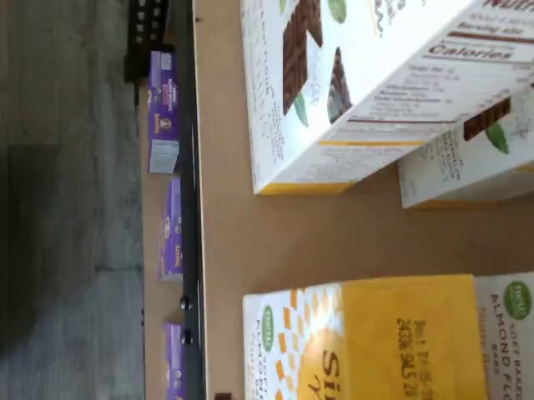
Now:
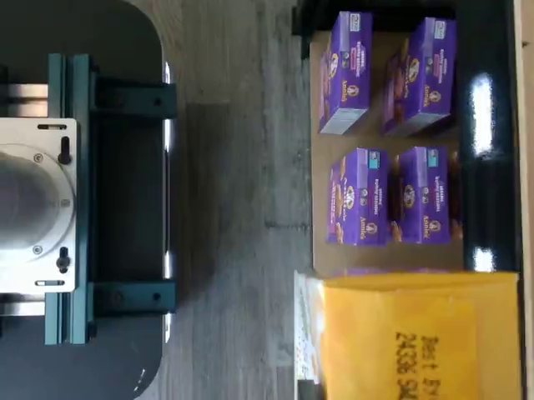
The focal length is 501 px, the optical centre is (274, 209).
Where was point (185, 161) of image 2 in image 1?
[5, 203]
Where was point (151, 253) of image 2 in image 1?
out of view
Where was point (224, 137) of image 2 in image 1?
[50, 178]
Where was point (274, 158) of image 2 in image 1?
[106, 200]
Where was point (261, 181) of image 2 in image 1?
[91, 223]
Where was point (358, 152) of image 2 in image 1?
[171, 181]
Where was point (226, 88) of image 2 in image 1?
[54, 130]
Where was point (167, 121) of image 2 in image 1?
out of view
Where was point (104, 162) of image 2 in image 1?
out of view
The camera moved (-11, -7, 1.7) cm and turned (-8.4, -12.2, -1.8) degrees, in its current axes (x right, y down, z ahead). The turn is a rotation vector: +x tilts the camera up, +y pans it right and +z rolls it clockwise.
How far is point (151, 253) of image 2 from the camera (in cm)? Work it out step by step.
Same point in image 1: out of view, so can't triangulate
Depth ≈ 62.9 cm
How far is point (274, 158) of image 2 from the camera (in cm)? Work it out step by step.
Same point in image 1: (106, 200)
Lens distortion: small
With the camera's turn undone = (106, 200) rotated by (8.4, 12.2, 1.8) degrees = (219, 124)
Shift in x = 219 - 274 = -55 px
Pixels from centre = 219 - 274 = -55 px
Depth = (focal length × move right - pixels from centre × move ahead) / shift = (501 × (-11) - (-55) × 1.7) / (-55) = (-5511 - (-93.5)) / (-55) = -5417.5 / (-55) = 98.5 cm
